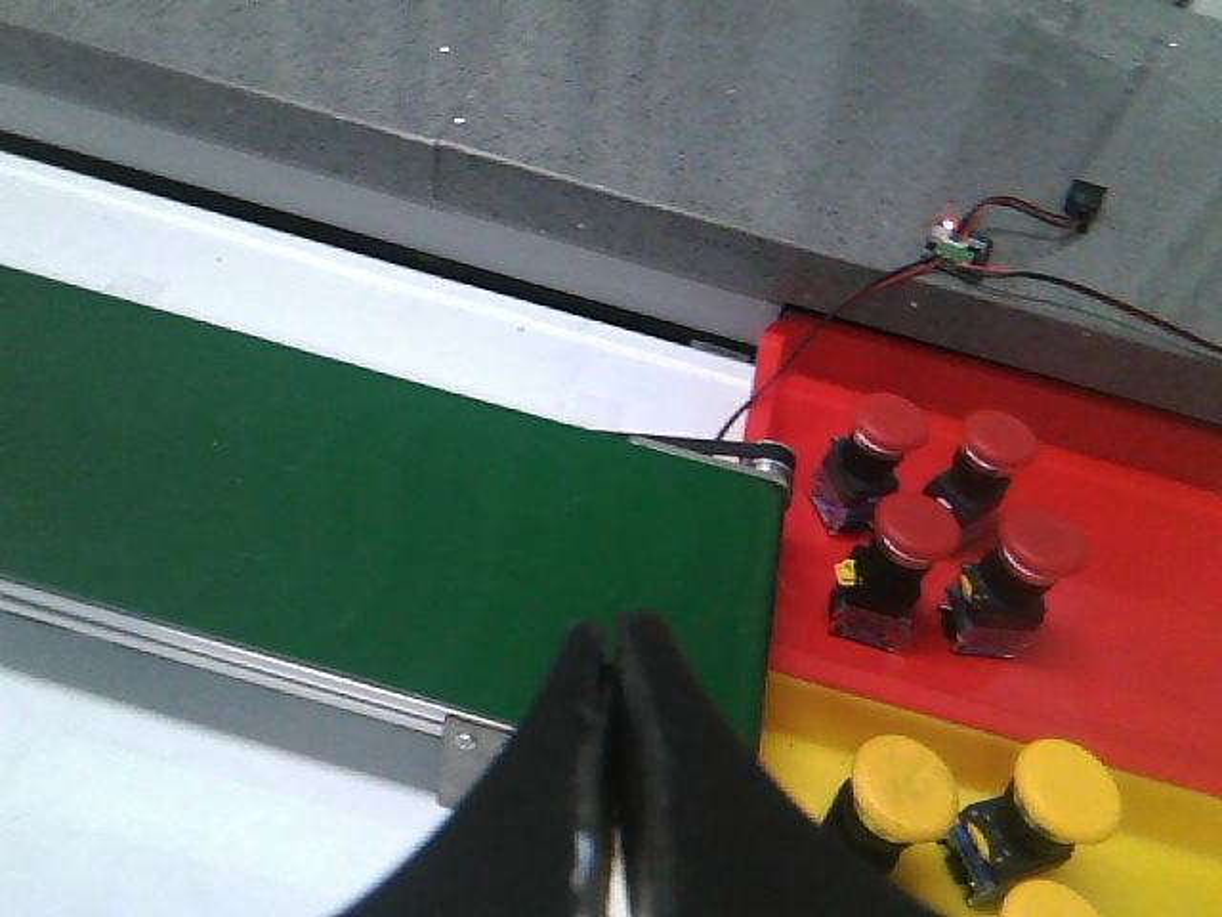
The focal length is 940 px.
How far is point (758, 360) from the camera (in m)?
0.556
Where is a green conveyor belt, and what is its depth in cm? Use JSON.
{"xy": [205, 478], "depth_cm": 38.1}
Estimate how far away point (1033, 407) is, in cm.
57.2
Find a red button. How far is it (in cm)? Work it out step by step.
Position in the image: (913, 524)
Edge pixels: (889, 497), (943, 557)
Span in pixels = √((943 − 889)² + (557 − 497)²) = 81 px
Real span ≈ 3.5 cm
Distance = focal length × real span / span in pixels = 940 × 3.5 / 81 = 40.6 cm
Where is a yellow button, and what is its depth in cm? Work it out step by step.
Position in the image: (905, 797)
Edge pixels: (905, 738), (905, 843)
Span in pixels = 843 − 738 = 105 px
Real span ≈ 3.6 cm
Distance = focal length × real span / span in pixels = 940 × 3.6 / 105 = 32.2 cm
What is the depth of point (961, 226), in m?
0.532
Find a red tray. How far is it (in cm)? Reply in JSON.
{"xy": [1121, 673], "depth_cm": 47.4}
